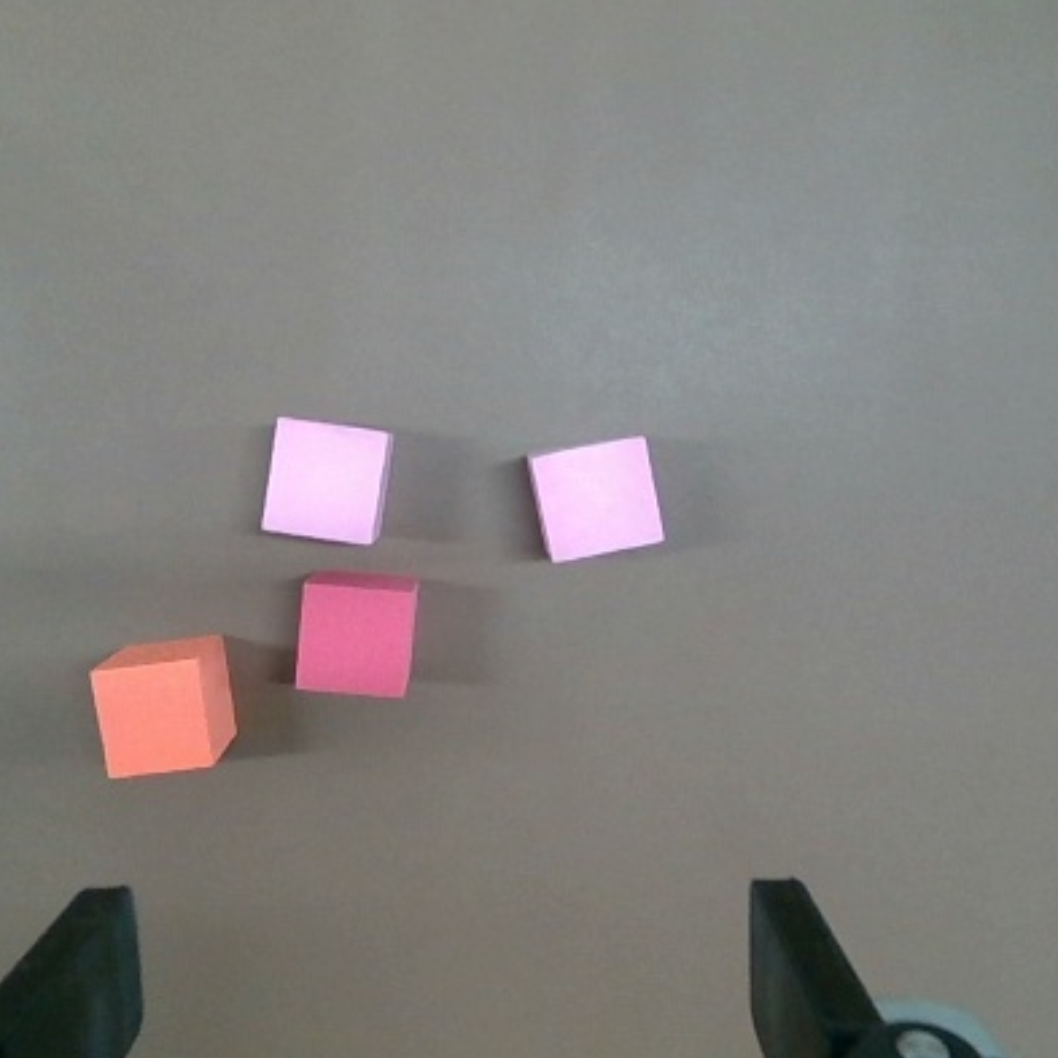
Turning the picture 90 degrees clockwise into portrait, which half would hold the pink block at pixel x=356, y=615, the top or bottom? top
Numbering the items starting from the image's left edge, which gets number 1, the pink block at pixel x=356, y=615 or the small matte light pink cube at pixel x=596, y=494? the pink block
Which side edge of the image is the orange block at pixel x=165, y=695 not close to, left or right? right
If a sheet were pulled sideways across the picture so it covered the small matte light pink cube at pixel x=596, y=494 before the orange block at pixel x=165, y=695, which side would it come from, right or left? right
